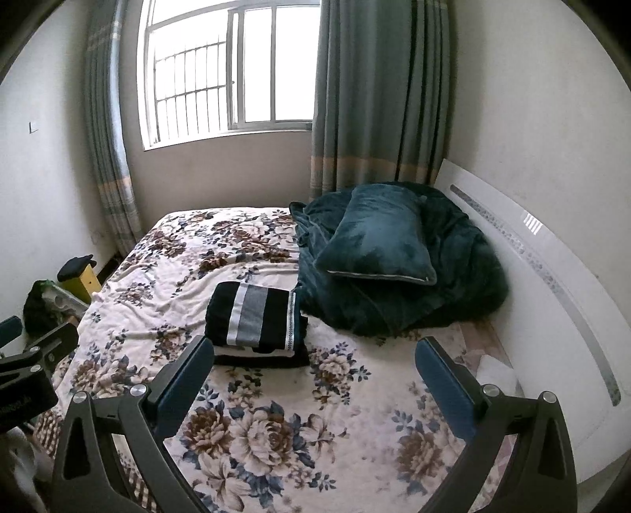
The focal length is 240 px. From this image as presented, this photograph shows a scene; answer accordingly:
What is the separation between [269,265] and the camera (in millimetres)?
1117

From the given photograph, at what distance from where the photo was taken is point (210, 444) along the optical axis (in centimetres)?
49.2

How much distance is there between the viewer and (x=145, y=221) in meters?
1.940

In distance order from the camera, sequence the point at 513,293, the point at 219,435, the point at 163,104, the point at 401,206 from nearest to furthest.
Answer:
the point at 219,435, the point at 513,293, the point at 401,206, the point at 163,104

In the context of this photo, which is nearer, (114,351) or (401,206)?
(114,351)

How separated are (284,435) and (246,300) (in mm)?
443

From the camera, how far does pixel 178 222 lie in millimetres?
1473

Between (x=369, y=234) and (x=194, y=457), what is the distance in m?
0.935

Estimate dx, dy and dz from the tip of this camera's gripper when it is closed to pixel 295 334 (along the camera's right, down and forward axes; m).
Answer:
(-0.055, 0.172, 0.592)

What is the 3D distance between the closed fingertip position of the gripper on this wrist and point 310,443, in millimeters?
611

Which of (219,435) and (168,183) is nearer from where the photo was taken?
(219,435)

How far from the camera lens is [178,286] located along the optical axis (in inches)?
38.60

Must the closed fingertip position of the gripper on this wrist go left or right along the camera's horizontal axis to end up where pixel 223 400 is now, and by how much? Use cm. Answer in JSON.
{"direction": "left", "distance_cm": 26.9}

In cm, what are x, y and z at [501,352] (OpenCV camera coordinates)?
(77.8, 35.8, 73.0)

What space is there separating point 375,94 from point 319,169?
66.9cm

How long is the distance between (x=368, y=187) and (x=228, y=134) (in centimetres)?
114.2

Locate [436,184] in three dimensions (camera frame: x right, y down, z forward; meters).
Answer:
(0.880, -0.583, 1.504)

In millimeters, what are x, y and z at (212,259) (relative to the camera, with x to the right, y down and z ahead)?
(-505, -36, 1146)

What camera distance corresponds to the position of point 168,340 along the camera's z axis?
74.8 centimetres

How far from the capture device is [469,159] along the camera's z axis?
1148mm

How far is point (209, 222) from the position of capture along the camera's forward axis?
4.775 ft

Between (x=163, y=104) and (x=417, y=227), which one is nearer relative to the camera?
(x=417, y=227)

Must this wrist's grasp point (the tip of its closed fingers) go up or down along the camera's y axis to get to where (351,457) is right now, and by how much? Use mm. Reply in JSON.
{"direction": "down", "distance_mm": 484}

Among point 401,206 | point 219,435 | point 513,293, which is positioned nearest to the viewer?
point 219,435

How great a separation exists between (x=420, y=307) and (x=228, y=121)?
6.195 feet

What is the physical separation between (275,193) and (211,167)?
56.0 centimetres

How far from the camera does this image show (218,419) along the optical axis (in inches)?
22.04
